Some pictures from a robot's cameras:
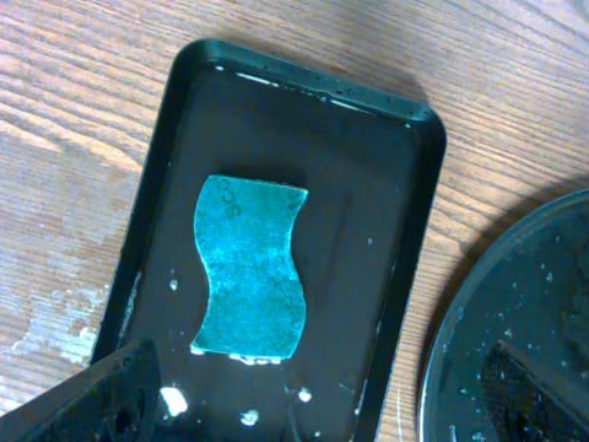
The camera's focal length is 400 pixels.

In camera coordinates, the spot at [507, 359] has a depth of 82 millimeters.
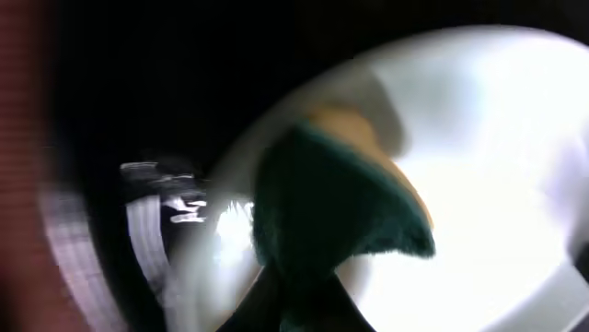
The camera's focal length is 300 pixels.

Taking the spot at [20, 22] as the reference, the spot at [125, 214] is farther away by 27 millimeters.
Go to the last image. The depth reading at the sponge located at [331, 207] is 92 millimeters.
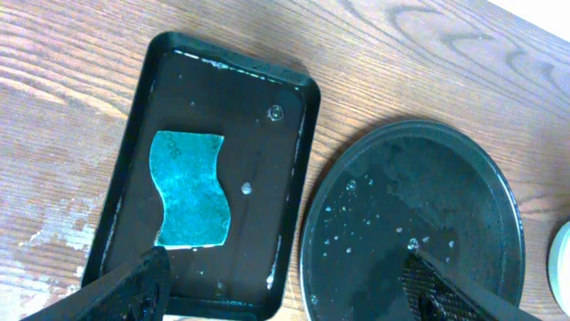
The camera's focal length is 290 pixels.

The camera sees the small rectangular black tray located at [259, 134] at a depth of 345 millimeters.
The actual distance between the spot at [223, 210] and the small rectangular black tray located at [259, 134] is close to 100 millimeters.
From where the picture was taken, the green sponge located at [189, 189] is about 293 millimeters away.
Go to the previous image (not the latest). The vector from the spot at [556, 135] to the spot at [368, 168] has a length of 83 millimeters.
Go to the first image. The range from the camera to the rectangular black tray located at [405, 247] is 294 millimeters.
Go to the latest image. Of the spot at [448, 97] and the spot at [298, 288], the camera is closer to the spot at [298, 288].
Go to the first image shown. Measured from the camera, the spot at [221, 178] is 280 millimeters away.
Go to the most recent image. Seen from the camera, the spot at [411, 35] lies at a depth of 431 millimeters.
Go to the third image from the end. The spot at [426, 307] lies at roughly 305 millimeters from the camera.
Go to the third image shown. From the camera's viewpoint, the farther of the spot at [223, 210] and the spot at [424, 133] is the spot at [424, 133].
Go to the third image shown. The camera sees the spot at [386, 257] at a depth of 382 millimeters.
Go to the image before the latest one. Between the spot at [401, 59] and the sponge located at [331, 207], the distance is 53 millimeters.
